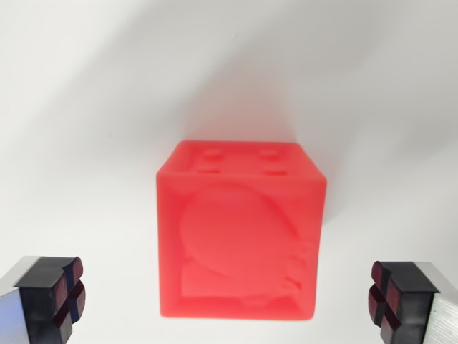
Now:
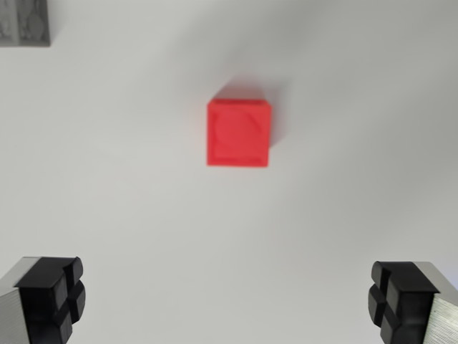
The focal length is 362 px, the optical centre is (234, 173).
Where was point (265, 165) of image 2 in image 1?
[309, 317]
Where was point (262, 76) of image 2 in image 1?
[292, 94]
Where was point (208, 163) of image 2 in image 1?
[166, 314]
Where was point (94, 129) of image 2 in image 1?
out of view
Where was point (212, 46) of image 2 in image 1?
[179, 29]
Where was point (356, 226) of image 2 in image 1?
out of view
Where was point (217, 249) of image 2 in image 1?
out of view
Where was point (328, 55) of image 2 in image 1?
[442, 47]
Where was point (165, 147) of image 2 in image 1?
[89, 240]
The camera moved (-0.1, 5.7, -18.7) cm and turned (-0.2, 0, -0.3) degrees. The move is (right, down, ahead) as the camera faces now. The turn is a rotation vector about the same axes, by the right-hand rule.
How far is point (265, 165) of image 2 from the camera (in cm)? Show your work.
Match in image 1: (309, 317)
Lens distortion: small
Without the rotation = (309, 317) rotated by (0.2, 0, 0.3) degrees = (308, 316)
Disparity in y = 316 − 165 = 151 px
Pixels from centre = 316 − 173 = 143 px
Depth = (focal length × move down − pixels from centre × move ahead) / disparity = (362 × 5.7 − 143 × (-18.7)) / 151 = (2063.4 − (-2674.1)) / 151 = 4737.5 / 151 = 31.4 cm
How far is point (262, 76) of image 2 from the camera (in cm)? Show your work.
Match in image 1: (292, 94)
Lens distortion: small
Without the rotation = (292, 94) rotated by (0.2, 0, 0.3) degrees = (292, 93)
Disparity in x = 292 − 262 = 30 px
Pixels from centre = 292 − 234 = 58 px
Depth = (focal length × move right − pixels from centre × move ahead) / disparity = (362 × (-0.1) − 58 × (-18.7)) / 30 = (-36.2 − (-1084.6)) / 30 = 1048.4 / 30 = 34.9 cm
